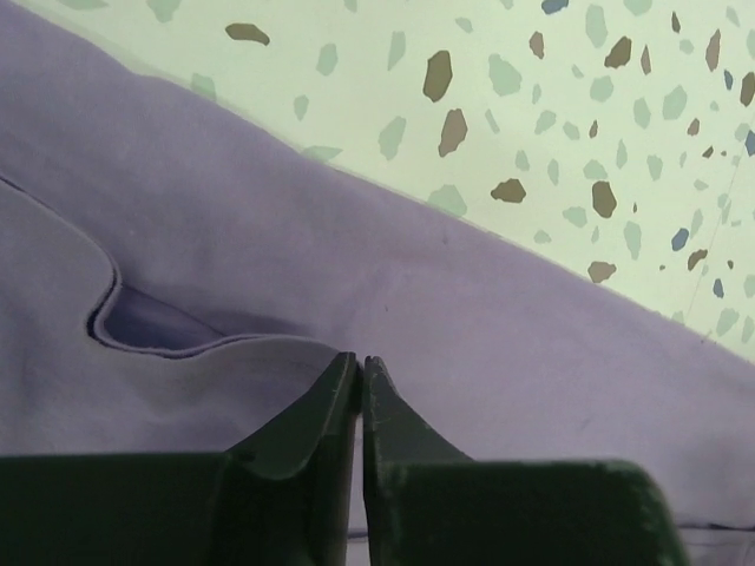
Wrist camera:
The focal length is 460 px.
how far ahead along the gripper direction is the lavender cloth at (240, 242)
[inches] 1.4 in
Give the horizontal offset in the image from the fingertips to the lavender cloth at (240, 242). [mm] left 41 mm
